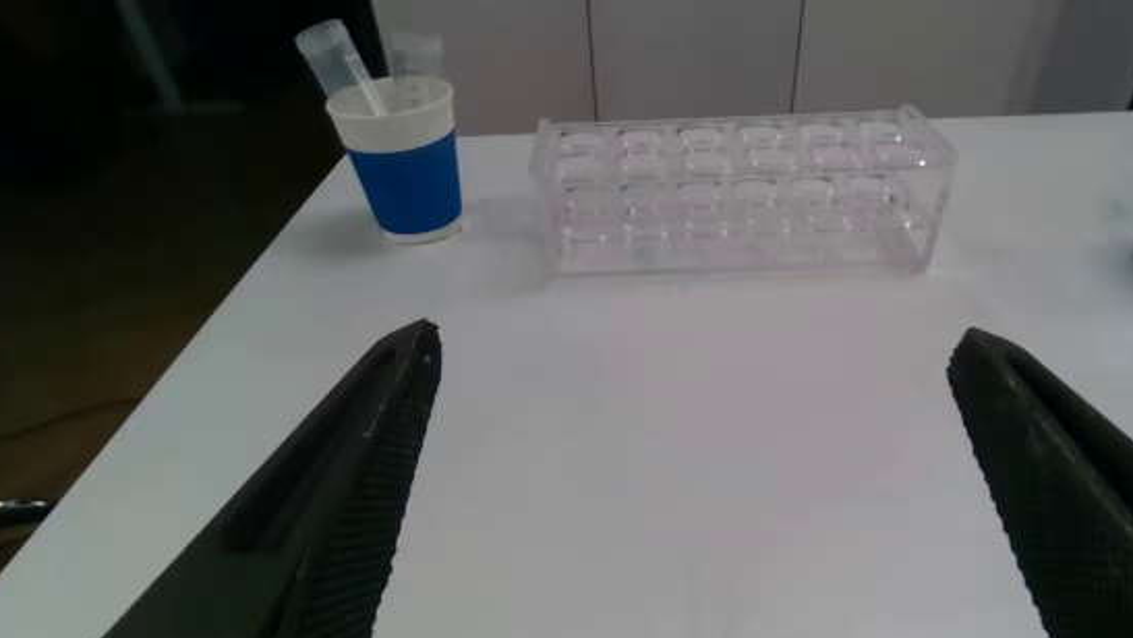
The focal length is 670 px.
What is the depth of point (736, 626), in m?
0.243
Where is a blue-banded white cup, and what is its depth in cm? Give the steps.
Pixel: (398, 143)
Edges: (355, 165), (456, 157)
Size in the image = sqrt((456 - 355)^2 + (165 - 157)^2) = 101 px
Real size: about 6.3 cm
Distance = focal length * real size / size in the image = 670 * 6.3 / 101 = 41.8 cm
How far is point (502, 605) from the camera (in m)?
0.253
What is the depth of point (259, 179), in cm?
241.7
